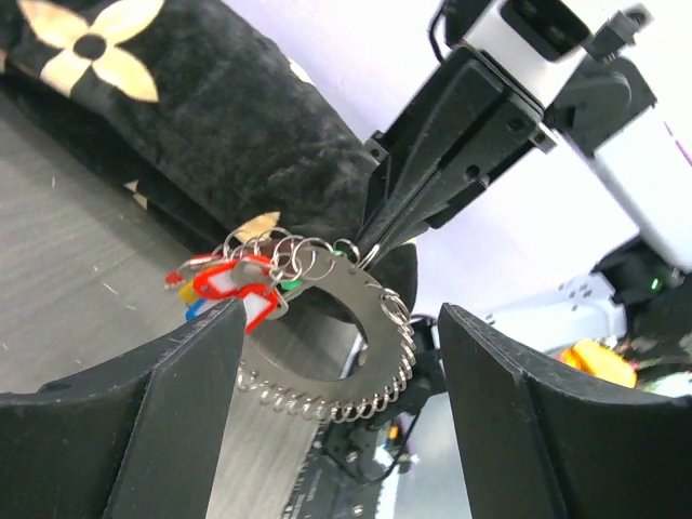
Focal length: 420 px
Distance from camera: which is greater, point column 647, row 90 or point column 238, row 425? point column 238, row 425
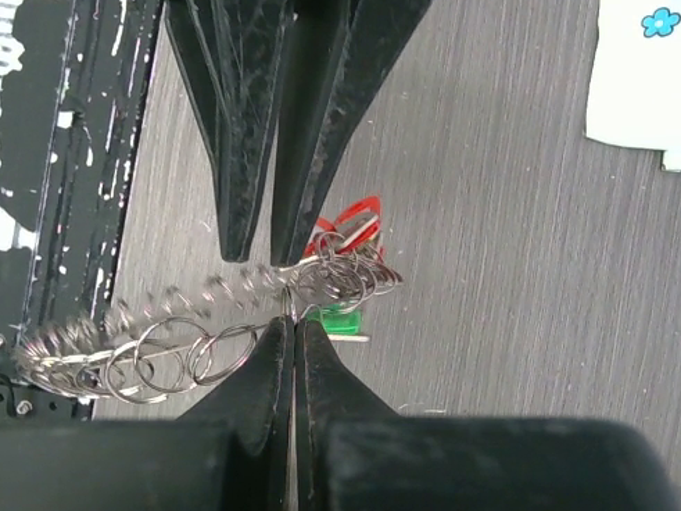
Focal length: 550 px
Distance from camera: which is greater, point column 501, row 482 or point column 628, row 310? point column 628, row 310
